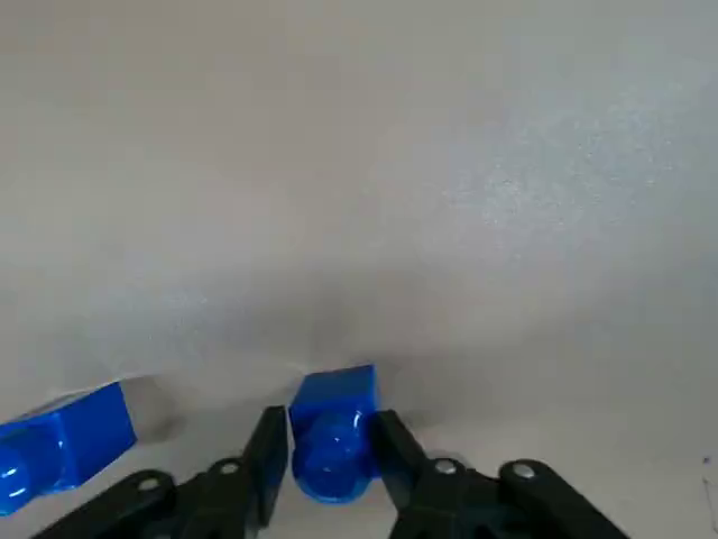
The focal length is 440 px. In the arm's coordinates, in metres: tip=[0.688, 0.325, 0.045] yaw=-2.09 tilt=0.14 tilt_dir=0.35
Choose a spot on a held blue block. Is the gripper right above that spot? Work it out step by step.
Held blue block: pixel (334, 394)
Going straight down, the gripper lands at: (336, 423)
Offset right in the picture ≈ -0.001 m
Offset up in the picture ≈ 0.010 m
Picture right, in the arm's axes = (cos(yaw), sin(yaw)) = (cos(-2.09), sin(-2.09)) = (-0.496, -0.868)
Picture up, in the arm's axes = (-sin(yaw), cos(yaw)) = (0.868, -0.496)
Move = offset right × picture right + offset up × picture up = -0.001 × (-0.496, -0.868) + 0.010 × (0.868, -0.496) = (0.009, -0.004) m
Goal = tip + move = (0.688, 0.325) + (0.009, -0.004) = (0.697, 0.321) m
Length of the move = √(0.009² + (-0.004)²) = 0.010 m
Lined up (within 0.02 m)? 0.010 < 0.02, so yes
